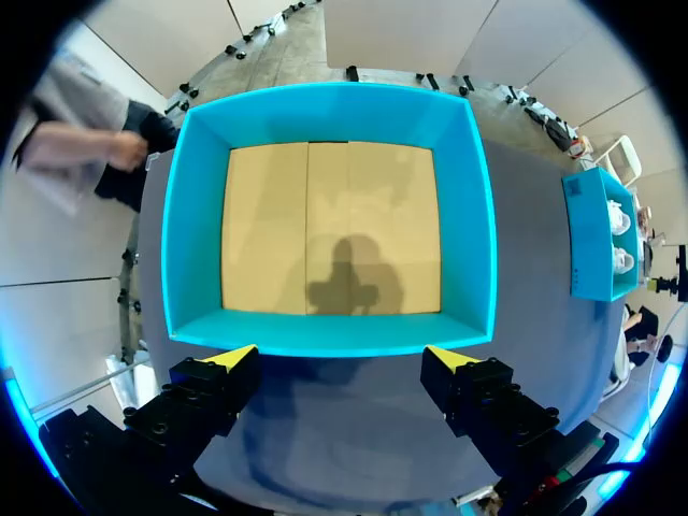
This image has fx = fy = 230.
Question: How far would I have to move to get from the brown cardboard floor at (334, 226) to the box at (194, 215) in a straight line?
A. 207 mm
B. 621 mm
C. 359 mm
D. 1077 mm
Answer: A. 207 mm

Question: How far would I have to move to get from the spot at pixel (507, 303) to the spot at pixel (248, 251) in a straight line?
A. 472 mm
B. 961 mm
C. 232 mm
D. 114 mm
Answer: A. 472 mm

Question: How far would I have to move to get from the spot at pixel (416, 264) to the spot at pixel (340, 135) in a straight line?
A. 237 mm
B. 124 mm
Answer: A. 237 mm

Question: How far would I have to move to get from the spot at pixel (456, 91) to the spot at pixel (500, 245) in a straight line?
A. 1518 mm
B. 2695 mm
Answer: A. 1518 mm

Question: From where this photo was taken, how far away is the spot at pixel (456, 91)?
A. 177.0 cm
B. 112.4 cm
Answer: B. 112.4 cm

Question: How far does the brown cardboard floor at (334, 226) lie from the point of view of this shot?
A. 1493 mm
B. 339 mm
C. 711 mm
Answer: B. 339 mm

